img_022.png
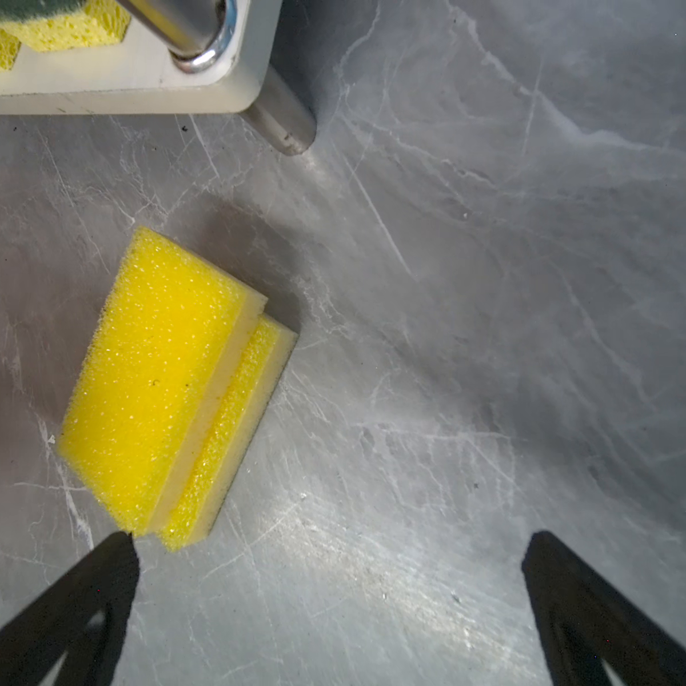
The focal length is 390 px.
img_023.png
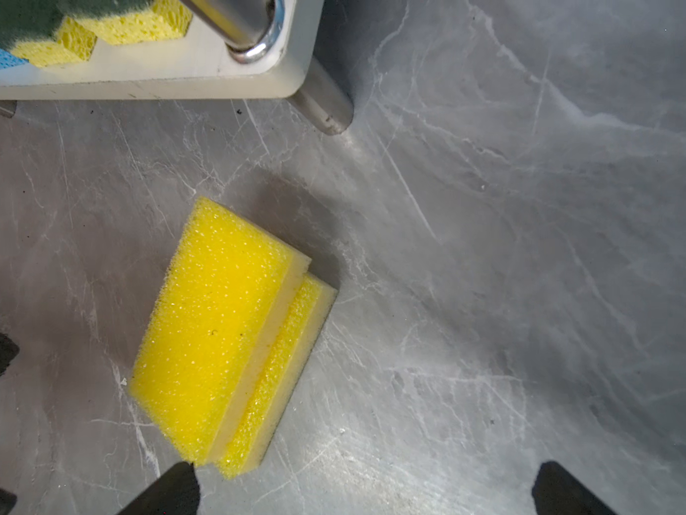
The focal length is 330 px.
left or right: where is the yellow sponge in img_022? left
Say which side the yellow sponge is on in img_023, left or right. left
